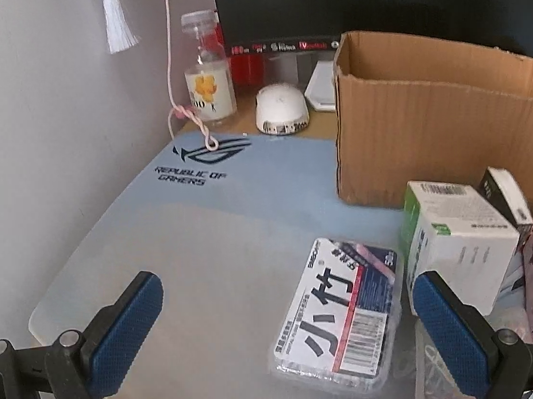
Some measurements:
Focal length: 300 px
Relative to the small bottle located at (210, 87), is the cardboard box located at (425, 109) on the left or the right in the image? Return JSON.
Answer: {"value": "right"}
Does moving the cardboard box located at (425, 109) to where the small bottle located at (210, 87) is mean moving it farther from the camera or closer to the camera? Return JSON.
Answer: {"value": "farther"}
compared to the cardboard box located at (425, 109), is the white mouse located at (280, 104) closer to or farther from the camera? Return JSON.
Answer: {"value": "farther"}
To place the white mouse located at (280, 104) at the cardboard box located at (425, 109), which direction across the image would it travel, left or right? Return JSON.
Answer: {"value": "right"}
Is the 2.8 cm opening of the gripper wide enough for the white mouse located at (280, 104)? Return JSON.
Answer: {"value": false}
